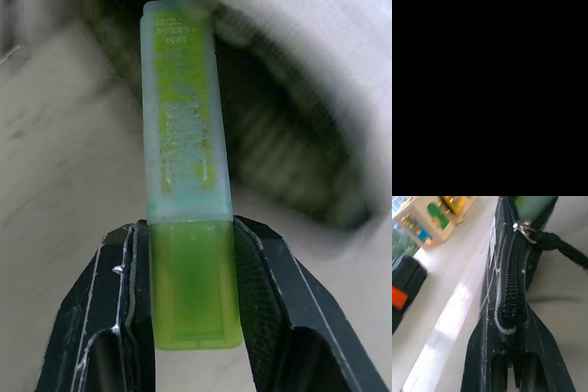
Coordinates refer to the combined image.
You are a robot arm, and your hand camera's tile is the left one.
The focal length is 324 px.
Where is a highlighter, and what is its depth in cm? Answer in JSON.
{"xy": [186, 146], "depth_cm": 9.5}
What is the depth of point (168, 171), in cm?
9.4
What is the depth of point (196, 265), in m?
0.087
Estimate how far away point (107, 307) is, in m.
0.061
